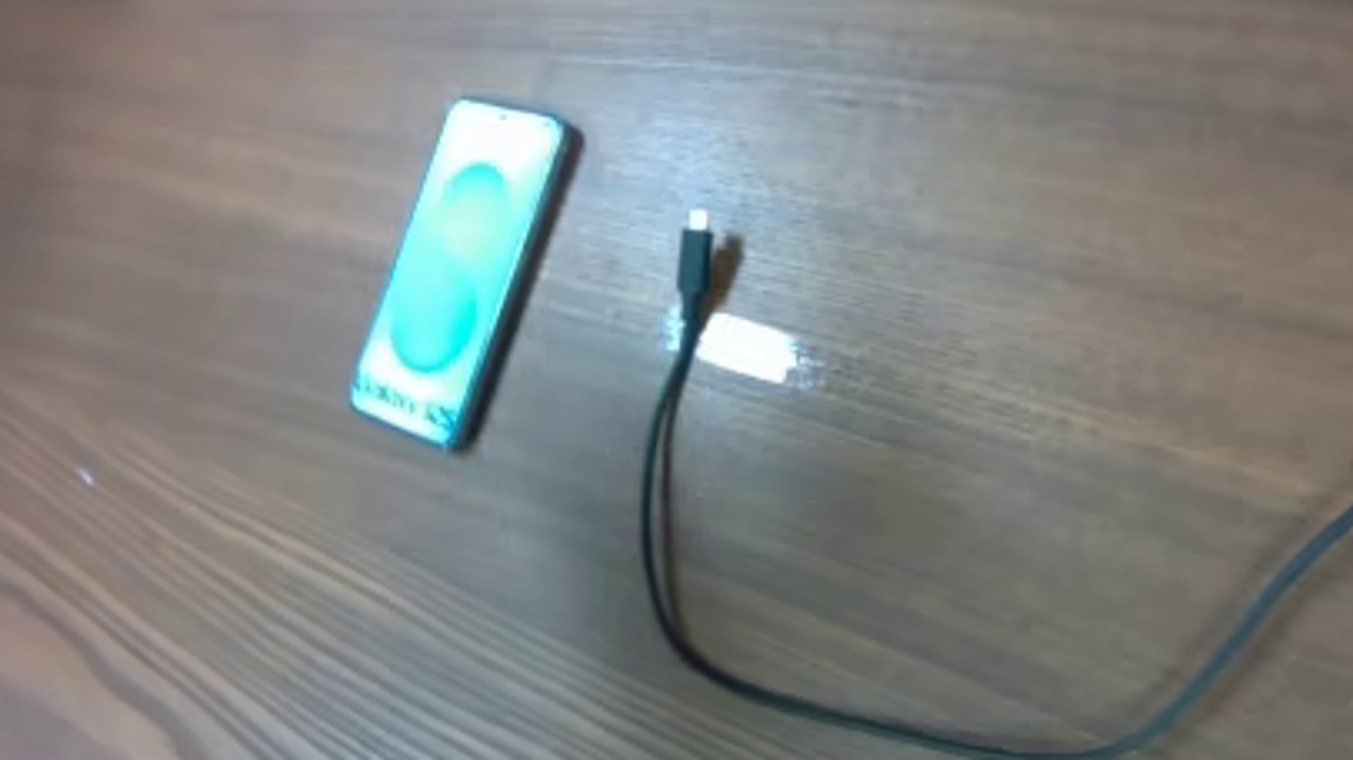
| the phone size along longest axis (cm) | 14.1 |
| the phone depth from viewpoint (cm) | 45.3 |
